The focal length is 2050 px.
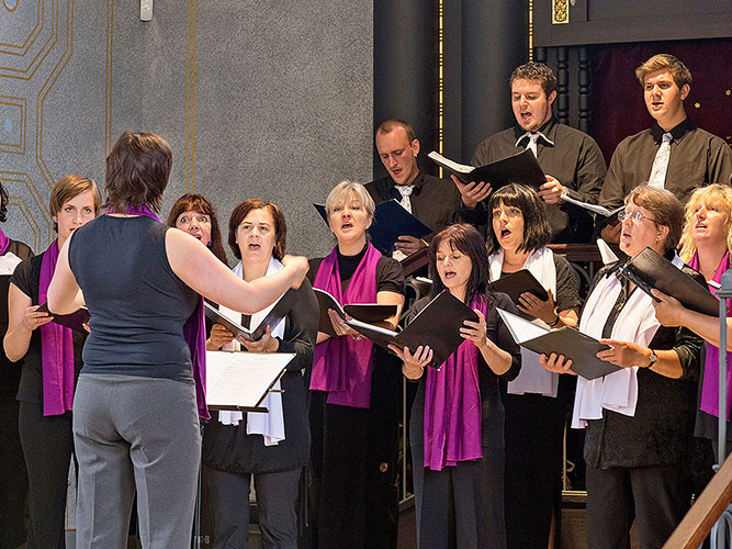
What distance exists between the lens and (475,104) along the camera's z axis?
11672mm

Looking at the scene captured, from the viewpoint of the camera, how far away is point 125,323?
5.16 metres

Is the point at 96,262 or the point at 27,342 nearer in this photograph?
the point at 96,262

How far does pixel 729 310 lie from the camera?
663 cm

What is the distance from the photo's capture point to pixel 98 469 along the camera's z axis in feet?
17.0

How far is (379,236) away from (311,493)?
1279 millimetres

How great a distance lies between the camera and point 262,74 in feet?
42.2

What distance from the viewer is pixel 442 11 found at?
41.7ft

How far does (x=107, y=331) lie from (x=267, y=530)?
224 centimetres

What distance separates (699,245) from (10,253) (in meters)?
3.20

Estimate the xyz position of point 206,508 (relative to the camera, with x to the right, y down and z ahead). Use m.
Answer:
(-0.69, 1.02, 8.93)

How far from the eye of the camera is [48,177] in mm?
11690

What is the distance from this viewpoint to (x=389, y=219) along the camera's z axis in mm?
9167

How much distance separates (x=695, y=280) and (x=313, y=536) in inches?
119

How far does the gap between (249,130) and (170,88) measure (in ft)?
1.96

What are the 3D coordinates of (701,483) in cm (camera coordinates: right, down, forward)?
(113, 70, 692)

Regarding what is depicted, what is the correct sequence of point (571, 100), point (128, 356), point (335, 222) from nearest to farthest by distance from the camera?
1. point (128, 356)
2. point (335, 222)
3. point (571, 100)

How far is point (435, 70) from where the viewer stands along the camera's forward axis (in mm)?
12311

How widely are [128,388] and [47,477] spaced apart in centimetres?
310

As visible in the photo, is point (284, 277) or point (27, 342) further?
point (27, 342)

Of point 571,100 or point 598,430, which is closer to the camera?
point 598,430

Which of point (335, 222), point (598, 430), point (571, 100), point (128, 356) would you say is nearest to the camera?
point (128, 356)

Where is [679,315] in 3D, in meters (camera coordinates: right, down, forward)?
(0.98, 0.13, 6.42)
